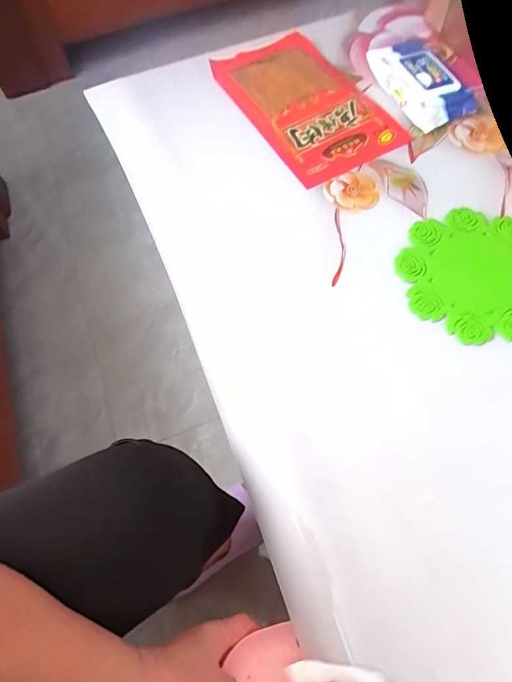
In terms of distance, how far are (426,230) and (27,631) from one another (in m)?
0.524

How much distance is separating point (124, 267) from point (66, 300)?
15.3 centimetres

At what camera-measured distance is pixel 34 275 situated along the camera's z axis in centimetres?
100.2

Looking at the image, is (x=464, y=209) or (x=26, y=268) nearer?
(x=464, y=209)

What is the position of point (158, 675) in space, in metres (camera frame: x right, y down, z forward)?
(-0.069, 0.238, 0.317)

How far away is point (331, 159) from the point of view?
594mm

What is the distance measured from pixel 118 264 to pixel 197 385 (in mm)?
393

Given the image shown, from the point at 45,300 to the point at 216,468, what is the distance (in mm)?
558

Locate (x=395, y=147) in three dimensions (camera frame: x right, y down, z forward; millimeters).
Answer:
(187, -260, 596)

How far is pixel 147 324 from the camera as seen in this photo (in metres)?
0.972

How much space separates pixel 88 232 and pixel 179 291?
78.7 cm

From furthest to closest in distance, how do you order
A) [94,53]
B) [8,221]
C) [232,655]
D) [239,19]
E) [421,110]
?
[239,19]
[94,53]
[8,221]
[421,110]
[232,655]

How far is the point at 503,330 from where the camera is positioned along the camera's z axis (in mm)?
460

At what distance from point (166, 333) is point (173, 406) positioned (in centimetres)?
15.5

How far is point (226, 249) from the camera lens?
1.675ft

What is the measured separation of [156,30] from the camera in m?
1.858

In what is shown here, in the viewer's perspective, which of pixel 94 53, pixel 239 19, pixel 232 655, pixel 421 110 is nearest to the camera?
pixel 232 655

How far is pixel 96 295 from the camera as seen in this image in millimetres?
1035

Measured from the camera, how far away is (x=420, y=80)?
614 mm

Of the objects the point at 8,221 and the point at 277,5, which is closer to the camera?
the point at 8,221

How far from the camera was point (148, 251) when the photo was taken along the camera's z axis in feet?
3.336

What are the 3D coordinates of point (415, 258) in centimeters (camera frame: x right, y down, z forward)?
(18.1, -9.3, 50.3)

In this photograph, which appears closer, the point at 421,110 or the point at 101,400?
the point at 421,110
